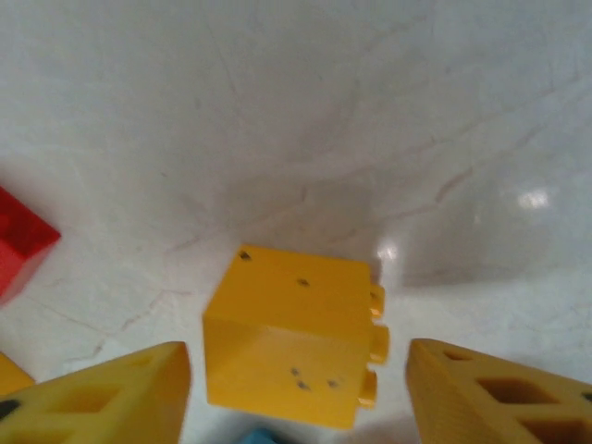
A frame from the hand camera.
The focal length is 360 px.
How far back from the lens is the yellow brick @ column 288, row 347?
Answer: 81 mm
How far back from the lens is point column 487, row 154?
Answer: 87 mm
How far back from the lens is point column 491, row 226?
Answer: 94 mm
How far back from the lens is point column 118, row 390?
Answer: 68 mm
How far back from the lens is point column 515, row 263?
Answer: 98 mm
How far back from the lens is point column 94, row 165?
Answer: 105 mm
